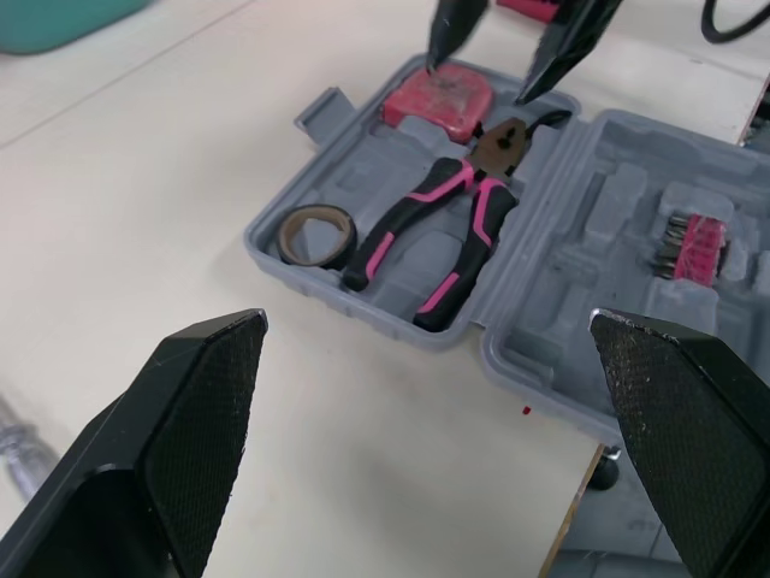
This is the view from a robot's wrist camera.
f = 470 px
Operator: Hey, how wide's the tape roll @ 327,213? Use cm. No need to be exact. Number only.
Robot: 4
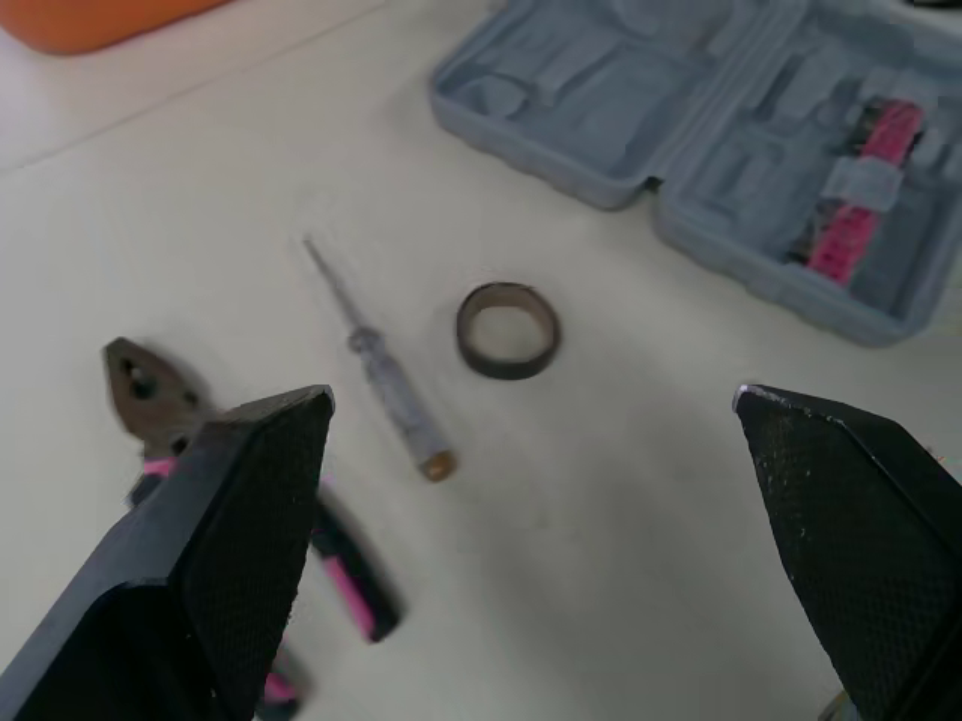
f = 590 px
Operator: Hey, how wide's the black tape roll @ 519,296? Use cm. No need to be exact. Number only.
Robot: 4
